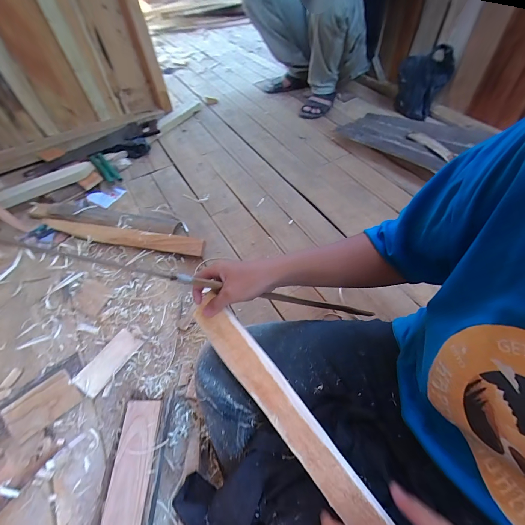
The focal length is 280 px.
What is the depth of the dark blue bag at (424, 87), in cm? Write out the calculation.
Opposite edges: (447, 44), (403, 116)
True size ≈ 31.7 cm
Apparent size = √((447 − 403)² + (116 − 44)²) = 84 px
Depth = focal length × true size / apparent size = 280 × 31.7 / 84 = 105.7 cm
